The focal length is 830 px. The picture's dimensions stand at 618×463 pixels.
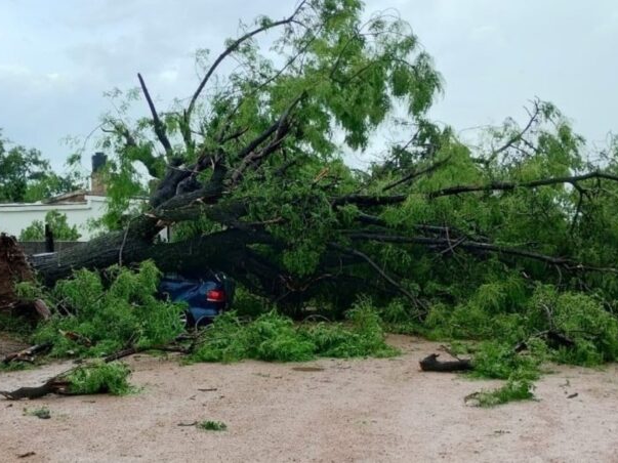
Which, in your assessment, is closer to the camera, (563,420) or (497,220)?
(563,420)

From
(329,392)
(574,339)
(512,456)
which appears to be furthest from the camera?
(574,339)

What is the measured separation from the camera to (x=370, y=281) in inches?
496

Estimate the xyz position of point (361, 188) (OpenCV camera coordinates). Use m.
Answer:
(0.76, -0.62, 12.23)

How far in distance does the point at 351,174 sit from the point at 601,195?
138 inches

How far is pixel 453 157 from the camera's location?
11587 mm

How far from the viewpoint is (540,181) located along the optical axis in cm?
1145

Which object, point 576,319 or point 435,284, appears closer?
point 576,319

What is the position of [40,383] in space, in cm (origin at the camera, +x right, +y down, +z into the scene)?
(-258, 146, 789)

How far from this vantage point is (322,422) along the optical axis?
6.19 meters

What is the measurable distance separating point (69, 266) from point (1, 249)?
1327 mm

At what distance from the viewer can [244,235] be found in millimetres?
12530

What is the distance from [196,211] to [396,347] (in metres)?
3.64

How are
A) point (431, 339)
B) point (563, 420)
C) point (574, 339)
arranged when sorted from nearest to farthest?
point (563, 420) → point (574, 339) → point (431, 339)

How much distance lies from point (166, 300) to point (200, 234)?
190cm

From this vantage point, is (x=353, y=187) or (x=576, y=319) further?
(x=353, y=187)

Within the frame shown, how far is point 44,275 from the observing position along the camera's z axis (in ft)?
40.4

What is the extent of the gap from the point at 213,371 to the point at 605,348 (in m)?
4.29

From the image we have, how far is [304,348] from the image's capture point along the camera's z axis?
9.48 meters

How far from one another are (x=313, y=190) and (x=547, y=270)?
3481 mm

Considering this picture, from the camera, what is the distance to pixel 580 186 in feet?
38.2

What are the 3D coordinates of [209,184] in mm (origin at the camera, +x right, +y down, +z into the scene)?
(-1492, -700, 12458)

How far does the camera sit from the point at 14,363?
29.4 ft
